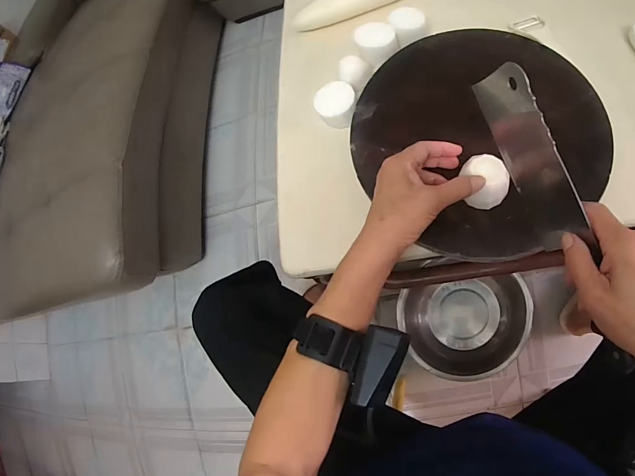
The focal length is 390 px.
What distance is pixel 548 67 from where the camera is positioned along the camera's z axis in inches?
15.06

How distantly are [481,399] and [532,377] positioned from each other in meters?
0.14

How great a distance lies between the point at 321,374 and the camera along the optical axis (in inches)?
12.02

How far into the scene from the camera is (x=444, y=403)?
77.7 centimetres

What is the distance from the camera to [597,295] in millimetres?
207

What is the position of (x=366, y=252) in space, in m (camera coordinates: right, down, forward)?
(0.042, 0.013, 0.325)

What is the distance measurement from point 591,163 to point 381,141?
0.25 m

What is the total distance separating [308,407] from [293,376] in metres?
0.03

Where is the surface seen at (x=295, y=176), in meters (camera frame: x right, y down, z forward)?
(-0.031, -0.082, 0.511)

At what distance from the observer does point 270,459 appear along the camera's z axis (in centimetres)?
28.1

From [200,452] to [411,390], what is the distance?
73.2 centimetres

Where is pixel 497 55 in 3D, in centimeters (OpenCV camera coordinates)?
(21.0, -24.0, 40.9)

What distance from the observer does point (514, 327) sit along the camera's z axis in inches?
29.77

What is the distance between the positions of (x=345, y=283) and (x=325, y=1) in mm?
470

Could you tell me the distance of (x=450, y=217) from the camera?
15.39 inches

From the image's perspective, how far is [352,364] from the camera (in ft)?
1.02

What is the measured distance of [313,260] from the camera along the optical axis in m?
0.48
